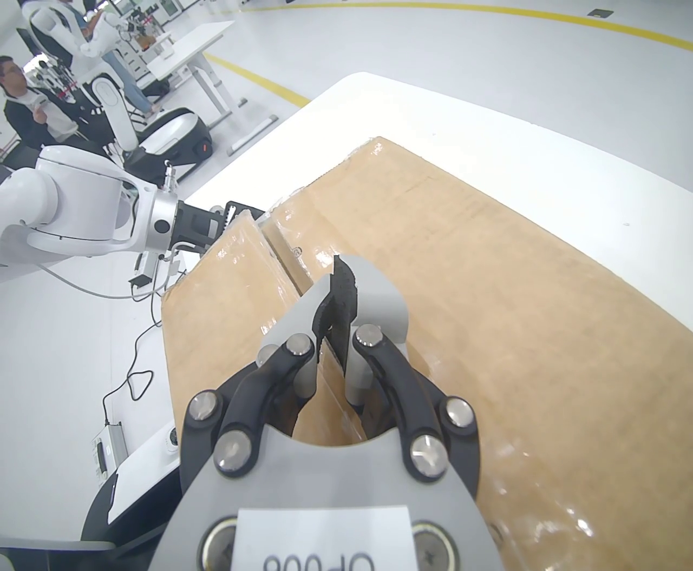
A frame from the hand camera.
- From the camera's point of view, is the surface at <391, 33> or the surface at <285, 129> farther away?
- The surface at <391, 33> is further away.
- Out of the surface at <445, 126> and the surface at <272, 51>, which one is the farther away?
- The surface at <272, 51> is further.
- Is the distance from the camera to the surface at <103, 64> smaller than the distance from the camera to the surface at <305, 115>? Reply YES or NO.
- NO
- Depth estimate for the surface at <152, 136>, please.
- I'd say 6 ft.
